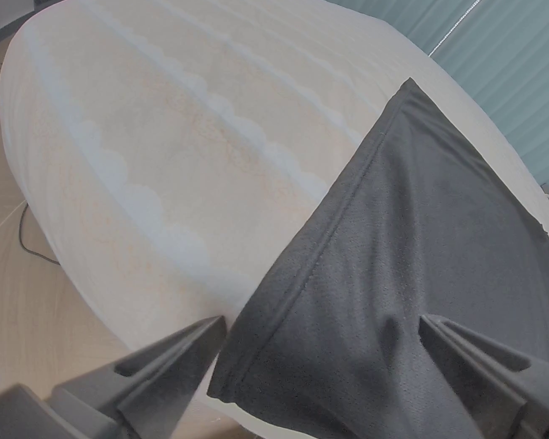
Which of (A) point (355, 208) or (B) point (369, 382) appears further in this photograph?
(A) point (355, 208)

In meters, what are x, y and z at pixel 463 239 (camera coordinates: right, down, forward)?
(0.161, 0.019, 0.143)

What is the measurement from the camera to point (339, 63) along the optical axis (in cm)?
23.0

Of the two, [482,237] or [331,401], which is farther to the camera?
[482,237]

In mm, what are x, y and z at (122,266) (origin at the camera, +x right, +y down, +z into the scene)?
(-67, 21, 88)

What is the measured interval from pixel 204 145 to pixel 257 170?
0.034m

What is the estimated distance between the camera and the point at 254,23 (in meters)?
0.215

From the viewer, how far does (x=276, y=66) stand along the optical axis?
0.590ft

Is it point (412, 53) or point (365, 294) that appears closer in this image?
point (365, 294)

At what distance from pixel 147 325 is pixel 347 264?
0.098 metres

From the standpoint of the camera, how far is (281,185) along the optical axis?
12.5 cm

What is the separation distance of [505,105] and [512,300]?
1.631m

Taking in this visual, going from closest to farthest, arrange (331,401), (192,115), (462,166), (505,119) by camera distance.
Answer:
(331,401)
(192,115)
(462,166)
(505,119)

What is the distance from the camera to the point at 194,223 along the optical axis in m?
0.102

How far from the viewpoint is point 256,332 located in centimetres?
8.6

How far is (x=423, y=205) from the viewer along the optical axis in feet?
0.478

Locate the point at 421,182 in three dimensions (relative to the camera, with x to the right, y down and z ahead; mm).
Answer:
(126, -32, 159)

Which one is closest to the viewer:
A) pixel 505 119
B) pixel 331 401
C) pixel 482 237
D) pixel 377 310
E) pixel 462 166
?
pixel 331 401

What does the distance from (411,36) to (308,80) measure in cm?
156.4

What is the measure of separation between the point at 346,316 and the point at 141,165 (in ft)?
0.414

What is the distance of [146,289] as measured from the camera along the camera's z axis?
87 millimetres

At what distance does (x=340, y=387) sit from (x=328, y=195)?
0.104 meters

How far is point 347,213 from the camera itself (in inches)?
4.88
